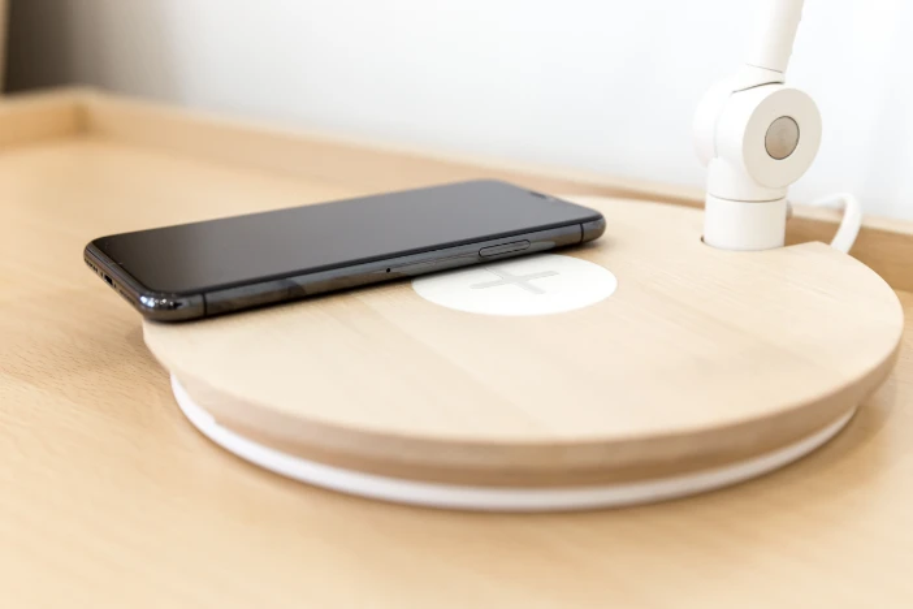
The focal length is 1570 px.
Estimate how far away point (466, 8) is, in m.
0.59
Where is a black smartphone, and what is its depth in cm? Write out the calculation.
Location: (330, 246)
Edge pixels: (92, 270), (600, 215)
Span in pixels = sqrt((600 - 92)^2 + (270 - 215)^2) = 511 px
Real span ≈ 13.8 cm
Distance = focal length * real span / span in pixels = 1570 * 13.8 / 511 = 42.4 cm
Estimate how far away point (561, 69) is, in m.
0.57
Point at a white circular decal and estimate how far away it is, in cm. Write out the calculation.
Location: (519, 285)
Edge pixels: (415, 290), (615, 283)
Span in pixels = sqrt((615 - 415)^2 + (290 - 283)^2) = 200 px
Real span ≈ 5.3 cm
Distance = focal length * real span / span in pixels = 1570 * 5.3 / 200 = 41.6 cm
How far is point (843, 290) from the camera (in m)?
0.41
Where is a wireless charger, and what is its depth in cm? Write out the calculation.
Location: (550, 370)
Edge pixels: (181, 406), (899, 338)
Span in pixels = sqrt((899 - 181)^2 + (406 - 338)^2) = 721 px
Real span ≈ 16.8 cm
Distance = focal length * real span / span in pixels = 1570 * 16.8 / 721 = 36.6 cm
